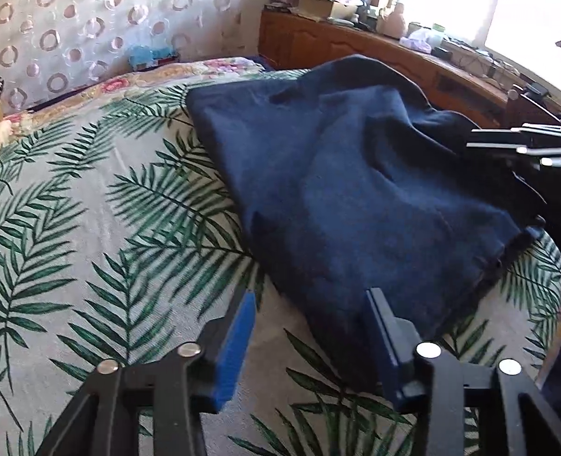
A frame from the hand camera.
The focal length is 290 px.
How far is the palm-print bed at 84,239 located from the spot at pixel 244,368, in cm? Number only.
13.0
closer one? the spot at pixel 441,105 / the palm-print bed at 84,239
palm-print bed at 84,239
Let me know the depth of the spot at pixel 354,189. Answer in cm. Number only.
18.9
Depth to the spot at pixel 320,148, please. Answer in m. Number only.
0.223
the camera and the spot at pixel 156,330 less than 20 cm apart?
Yes
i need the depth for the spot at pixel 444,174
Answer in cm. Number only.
21.2
